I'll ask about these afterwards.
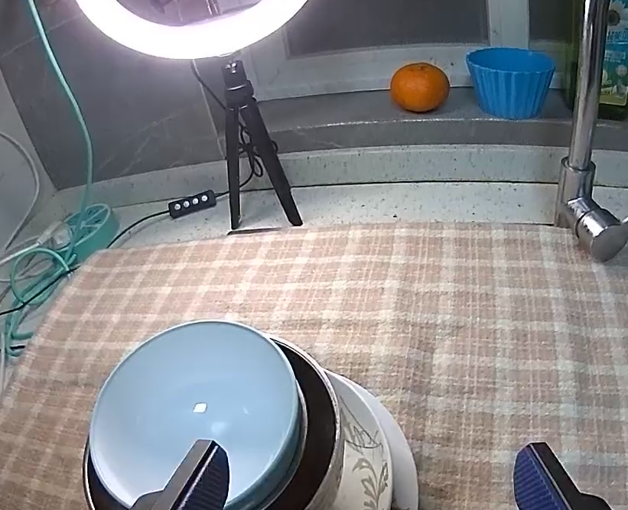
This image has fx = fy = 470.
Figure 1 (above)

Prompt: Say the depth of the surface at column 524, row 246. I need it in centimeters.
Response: 42.6

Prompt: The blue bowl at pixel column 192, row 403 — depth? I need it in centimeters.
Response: 22.9

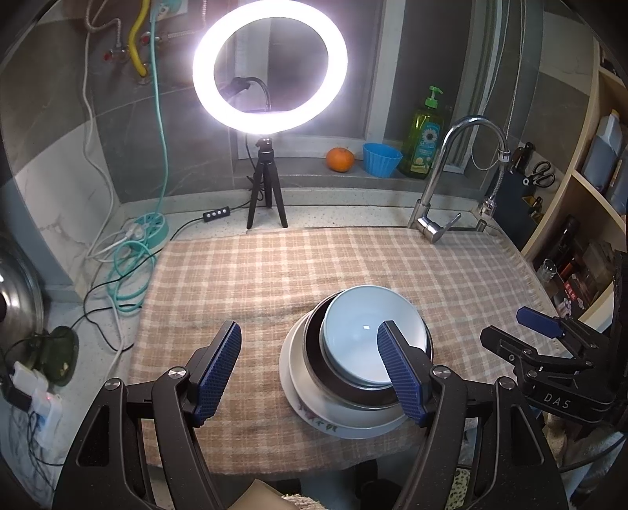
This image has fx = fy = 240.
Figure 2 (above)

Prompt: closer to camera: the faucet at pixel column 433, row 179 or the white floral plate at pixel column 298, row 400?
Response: white floral plate

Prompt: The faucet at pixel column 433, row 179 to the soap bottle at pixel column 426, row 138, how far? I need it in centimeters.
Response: 18.5

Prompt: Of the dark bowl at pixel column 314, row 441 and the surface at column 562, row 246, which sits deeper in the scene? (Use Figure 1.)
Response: surface at column 562, row 246

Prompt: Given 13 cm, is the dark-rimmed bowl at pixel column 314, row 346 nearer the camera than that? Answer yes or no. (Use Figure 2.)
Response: No

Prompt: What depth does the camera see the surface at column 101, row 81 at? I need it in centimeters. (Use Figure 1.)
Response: 61.4

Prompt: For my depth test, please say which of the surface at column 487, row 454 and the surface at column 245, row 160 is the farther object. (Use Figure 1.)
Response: surface at column 245, row 160

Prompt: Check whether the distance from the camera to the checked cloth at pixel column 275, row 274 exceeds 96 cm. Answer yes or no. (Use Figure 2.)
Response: No

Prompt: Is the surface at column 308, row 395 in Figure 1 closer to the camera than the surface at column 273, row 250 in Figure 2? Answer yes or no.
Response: Yes

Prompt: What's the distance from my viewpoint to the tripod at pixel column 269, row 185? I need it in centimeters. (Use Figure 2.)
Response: 53.0

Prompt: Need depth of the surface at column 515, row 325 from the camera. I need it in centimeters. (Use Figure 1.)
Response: 35.3

